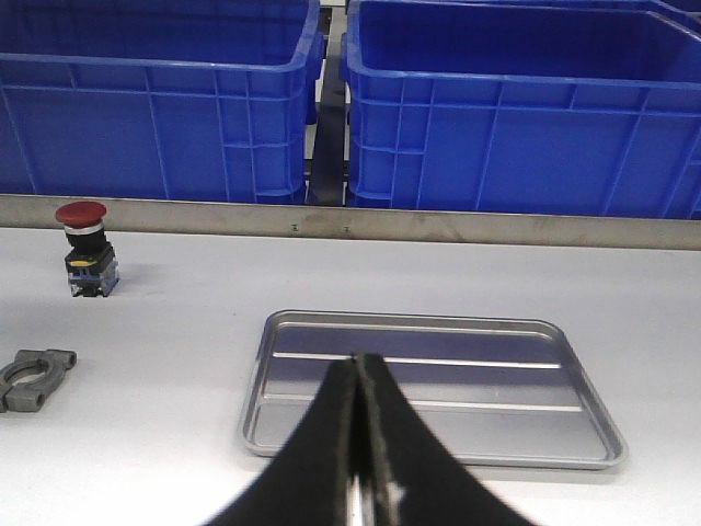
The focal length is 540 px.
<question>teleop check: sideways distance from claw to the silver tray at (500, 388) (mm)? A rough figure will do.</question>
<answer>Estimate: 103 millimetres right.</answer>
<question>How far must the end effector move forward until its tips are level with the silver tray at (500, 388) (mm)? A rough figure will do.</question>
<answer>228 millimetres more.</answer>
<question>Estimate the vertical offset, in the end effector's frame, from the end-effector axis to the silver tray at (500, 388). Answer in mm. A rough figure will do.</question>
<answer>Shift 155 millimetres down.</answer>
